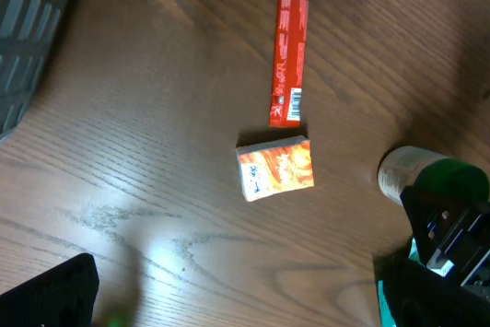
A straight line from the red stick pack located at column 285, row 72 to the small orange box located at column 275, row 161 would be 8.8 cm long.
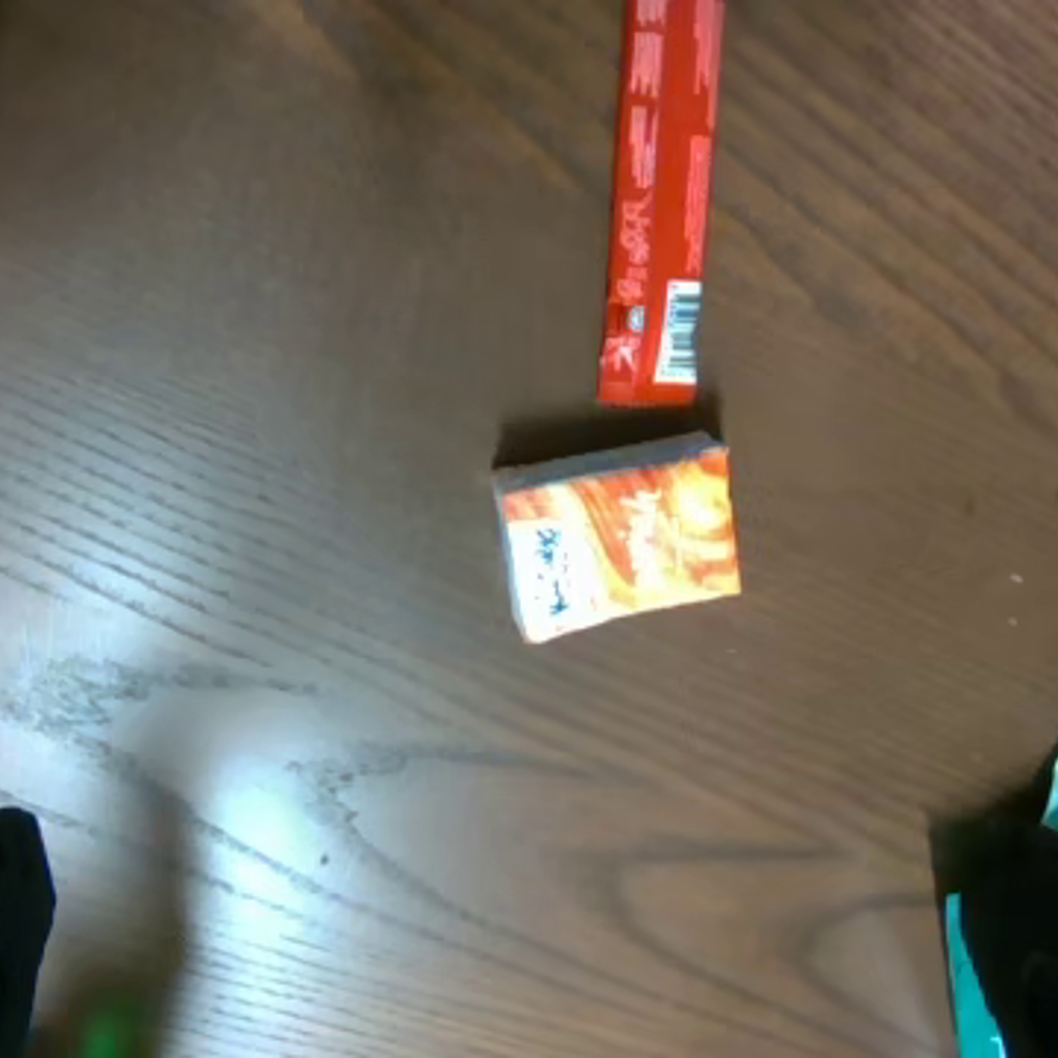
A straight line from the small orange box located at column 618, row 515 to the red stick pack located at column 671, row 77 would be 13.1 cm long.
